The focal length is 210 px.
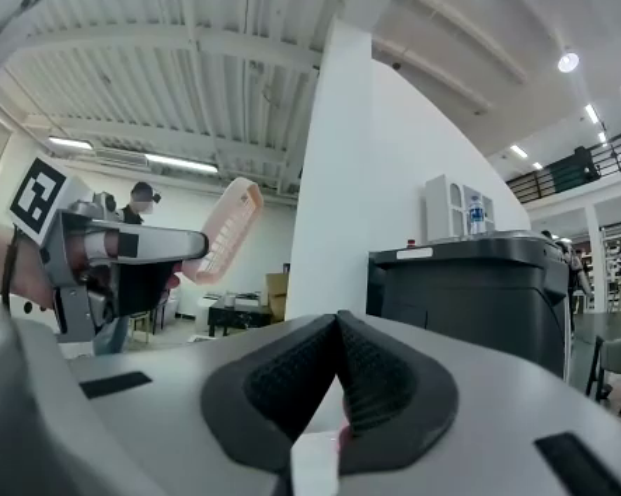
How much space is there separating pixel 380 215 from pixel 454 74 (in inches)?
200.46

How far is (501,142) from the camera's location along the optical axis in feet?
11.570

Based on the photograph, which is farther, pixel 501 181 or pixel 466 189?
pixel 501 181

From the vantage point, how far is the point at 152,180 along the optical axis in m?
3.502

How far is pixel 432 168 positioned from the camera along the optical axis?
1.871m

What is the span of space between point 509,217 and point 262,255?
13.240ft

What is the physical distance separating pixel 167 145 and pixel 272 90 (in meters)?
2.248

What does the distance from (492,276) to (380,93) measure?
228.0cm

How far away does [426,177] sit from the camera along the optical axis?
1.824m

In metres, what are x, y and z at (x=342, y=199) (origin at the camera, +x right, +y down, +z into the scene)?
(0.111, -0.166, 0.710)

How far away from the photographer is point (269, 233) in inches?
155.21

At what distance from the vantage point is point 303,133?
2049 millimetres

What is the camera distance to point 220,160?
289.8cm

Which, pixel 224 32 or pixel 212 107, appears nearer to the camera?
pixel 224 32

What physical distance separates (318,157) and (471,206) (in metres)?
0.699

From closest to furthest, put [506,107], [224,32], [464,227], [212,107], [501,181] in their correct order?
[224,32] → [464,227] → [212,107] → [501,181] → [506,107]

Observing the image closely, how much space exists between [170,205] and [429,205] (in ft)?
14.028

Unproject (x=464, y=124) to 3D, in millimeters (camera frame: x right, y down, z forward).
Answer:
(4259, -3333, 4270)

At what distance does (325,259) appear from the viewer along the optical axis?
0.680m

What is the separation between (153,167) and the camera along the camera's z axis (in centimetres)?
344.0

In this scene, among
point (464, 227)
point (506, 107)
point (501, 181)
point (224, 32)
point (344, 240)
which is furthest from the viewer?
point (506, 107)

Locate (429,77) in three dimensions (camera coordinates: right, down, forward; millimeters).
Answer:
(2819, -4039, 3554)
